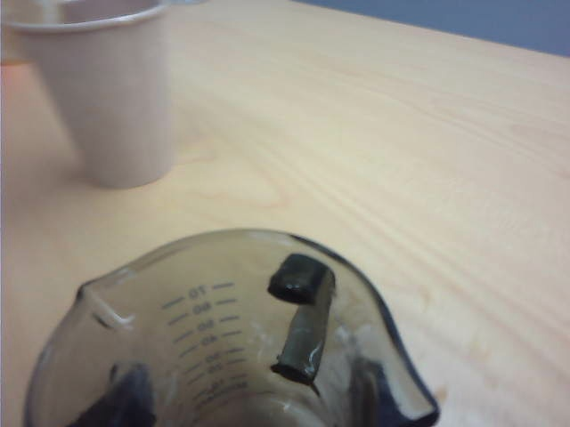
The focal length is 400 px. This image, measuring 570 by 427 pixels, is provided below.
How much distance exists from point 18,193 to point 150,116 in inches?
3.79

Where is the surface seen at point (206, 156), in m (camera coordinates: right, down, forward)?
(-0.057, -0.038, 0.274)

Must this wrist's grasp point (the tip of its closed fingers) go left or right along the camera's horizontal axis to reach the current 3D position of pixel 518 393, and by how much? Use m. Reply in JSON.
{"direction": "right", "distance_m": 0.086}

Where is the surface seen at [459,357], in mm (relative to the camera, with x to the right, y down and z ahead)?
(62, 53, 148)

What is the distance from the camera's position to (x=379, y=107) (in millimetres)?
331

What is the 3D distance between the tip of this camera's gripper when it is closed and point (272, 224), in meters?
0.121

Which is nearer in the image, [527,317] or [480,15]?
[527,317]

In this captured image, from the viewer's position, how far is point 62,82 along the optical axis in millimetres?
199

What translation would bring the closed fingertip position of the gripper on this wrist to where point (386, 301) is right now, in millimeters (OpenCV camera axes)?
(49, 0, 73)

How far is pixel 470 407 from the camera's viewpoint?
0.437 feet

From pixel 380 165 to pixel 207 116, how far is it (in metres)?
0.149

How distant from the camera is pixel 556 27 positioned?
1.349 feet

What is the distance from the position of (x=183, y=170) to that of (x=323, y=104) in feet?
0.459

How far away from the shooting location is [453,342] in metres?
0.153

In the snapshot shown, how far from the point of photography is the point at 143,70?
209 mm

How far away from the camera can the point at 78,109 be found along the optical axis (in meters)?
0.209

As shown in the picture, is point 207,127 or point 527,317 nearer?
point 527,317

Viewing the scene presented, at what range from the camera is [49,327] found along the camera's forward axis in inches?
6.44

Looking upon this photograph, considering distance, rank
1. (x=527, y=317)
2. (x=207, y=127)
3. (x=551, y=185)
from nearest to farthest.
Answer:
(x=527, y=317) < (x=551, y=185) < (x=207, y=127)

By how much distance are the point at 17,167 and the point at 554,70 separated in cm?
46.2

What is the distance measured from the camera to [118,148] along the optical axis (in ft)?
0.739

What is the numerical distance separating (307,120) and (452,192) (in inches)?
5.13

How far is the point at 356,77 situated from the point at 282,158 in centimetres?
16.7

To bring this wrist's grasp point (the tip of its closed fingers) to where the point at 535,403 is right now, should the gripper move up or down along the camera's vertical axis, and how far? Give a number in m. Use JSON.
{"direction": "down", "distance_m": 0.026}

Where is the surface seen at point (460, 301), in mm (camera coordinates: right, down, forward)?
(71, 37, 169)

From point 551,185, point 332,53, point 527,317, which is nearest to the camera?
point 527,317
